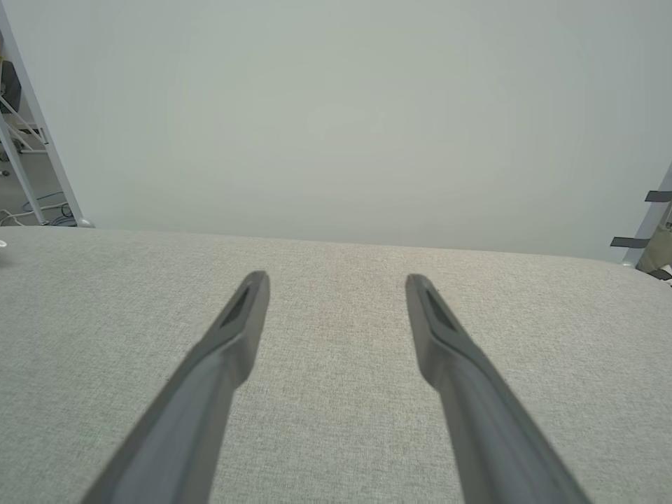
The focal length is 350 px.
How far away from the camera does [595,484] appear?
0.680 feet

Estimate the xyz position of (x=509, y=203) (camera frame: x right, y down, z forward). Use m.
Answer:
(0.315, -0.088, 0.629)

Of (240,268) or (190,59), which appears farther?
(190,59)

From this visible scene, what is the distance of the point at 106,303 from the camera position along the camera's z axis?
331 mm

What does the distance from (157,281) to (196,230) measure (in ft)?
1.372

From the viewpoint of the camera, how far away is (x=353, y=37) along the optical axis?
1.726 feet

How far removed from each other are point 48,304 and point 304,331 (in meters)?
0.263

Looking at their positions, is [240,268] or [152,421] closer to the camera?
[152,421]

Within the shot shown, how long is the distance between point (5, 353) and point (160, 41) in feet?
1.745

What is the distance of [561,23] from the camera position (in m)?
0.483

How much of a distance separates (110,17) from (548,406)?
80.2cm

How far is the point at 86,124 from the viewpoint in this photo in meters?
0.662

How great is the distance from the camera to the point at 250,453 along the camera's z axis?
21.6 centimetres

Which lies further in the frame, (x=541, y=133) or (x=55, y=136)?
(x=55, y=136)

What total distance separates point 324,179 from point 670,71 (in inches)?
21.82

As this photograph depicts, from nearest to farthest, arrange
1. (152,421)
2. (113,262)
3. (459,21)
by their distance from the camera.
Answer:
(152,421) → (113,262) → (459,21)

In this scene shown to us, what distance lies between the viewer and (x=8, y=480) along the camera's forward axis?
7.72 inches

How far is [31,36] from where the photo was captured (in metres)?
0.582

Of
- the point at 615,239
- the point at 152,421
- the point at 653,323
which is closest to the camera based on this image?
the point at 152,421

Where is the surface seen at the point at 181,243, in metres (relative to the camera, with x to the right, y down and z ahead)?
(-0.208, -0.011, 0.455)

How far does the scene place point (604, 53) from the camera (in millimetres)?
493

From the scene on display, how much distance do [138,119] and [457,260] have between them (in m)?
0.632

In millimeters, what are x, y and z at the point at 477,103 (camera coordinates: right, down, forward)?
(226, -238, 552)
